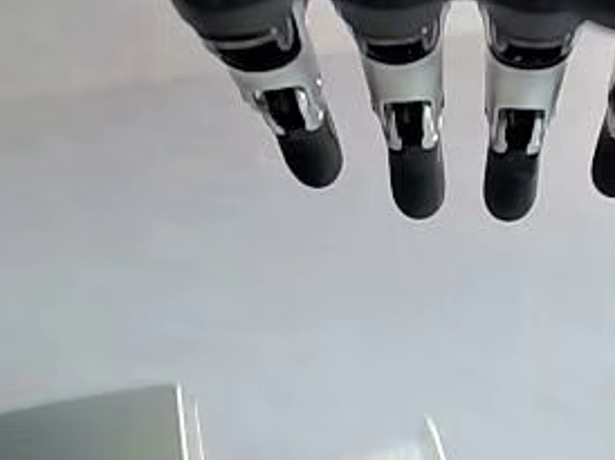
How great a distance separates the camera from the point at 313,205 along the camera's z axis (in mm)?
1173

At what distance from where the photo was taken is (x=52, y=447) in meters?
0.404

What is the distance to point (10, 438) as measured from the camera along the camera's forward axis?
408 mm

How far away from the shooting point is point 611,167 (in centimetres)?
17.8

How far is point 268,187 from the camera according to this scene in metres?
1.200

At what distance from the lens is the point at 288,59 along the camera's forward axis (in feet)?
0.561

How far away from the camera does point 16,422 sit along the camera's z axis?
0.414 m
